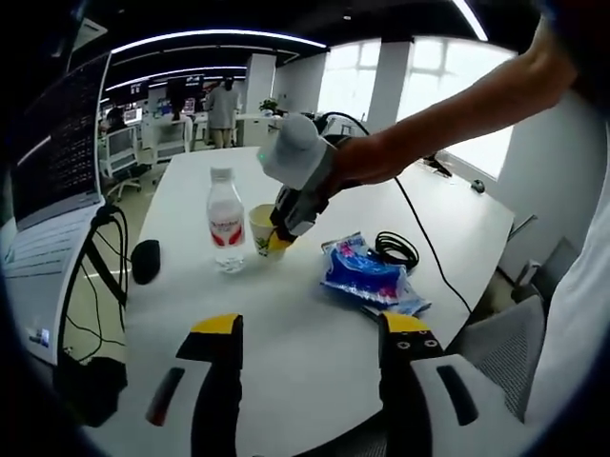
camera to the surface at (243,228) distance pls
Report lengths in cm. A rough figure will do. Answer: Around 28 cm.
camera to the surface at (340,130) distance pls
Report lengths in cm. A rough figure will do. Answer: Around 366 cm.
camera to the surface at (387,323) distance pls
Report lengths in cm. A rough figure will do. Answer: Around 9 cm.
camera to the surface at (375,257) distance pls
Report lengths in cm. A rough figure will do. Answer: Around 38 cm.
camera to the surface at (348,211) distance pls
Report lengths in cm. A rough figure will do. Answer: Around 55 cm.
camera to the surface at (444,198) distance pls
Report lengths in cm. A rough figure will do. Answer: Around 84 cm.
